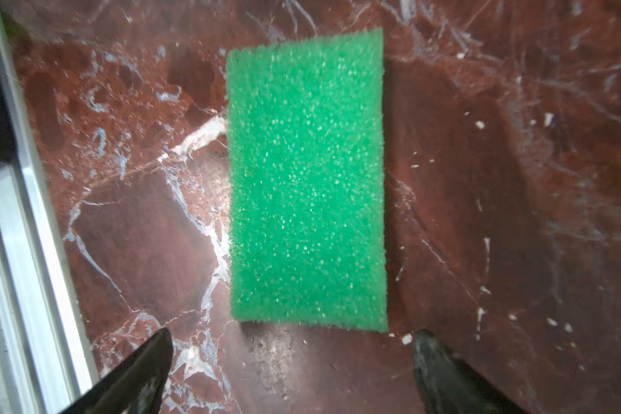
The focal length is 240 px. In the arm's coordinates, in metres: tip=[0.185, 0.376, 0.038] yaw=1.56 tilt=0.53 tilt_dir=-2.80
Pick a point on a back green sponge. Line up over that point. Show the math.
Back green sponge: at (303, 89)
Spot straight below the gripper: (296, 314)
Error right in the picture ≈ 0.004 m
Error up in the picture ≈ 0.104 m
Picture right, in the arm's axes = (cos(yaw), sin(yaw)) = (cos(1.56), sin(1.56)) = (0.011, 1.000)
Picture up, in the arm's axes = (-sin(yaw), cos(yaw)) = (-1.000, 0.011)
Move = error right × picture right + error up × picture up = 0.004 × (0.011, 1.000) + 0.104 × (-1.000, 0.011) = (-0.104, 0.005) m
Target = tip + move = (0.185, 0.376) + (-0.104, 0.005) = (0.081, 0.381) m
Length of the move = √((-0.104)² + 0.005²) = 0.104 m
Lined up before moving (within 0.02 m)? 0.104 ≥ 0.02, so no
